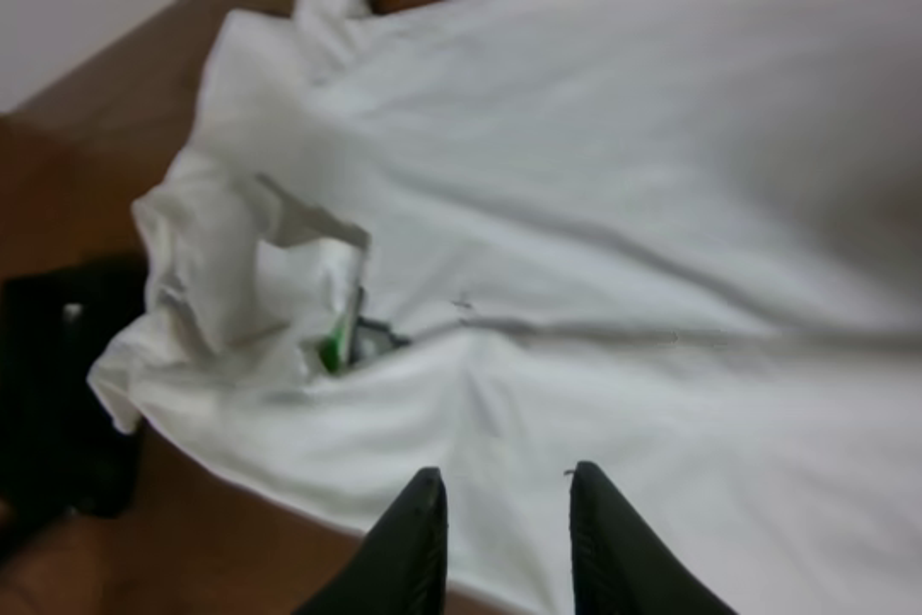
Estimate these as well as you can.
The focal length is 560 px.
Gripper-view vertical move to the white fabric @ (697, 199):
Up.
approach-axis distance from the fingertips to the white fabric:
16.9 centimeters.
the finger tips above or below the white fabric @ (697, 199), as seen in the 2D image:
Below.
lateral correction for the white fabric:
Right.
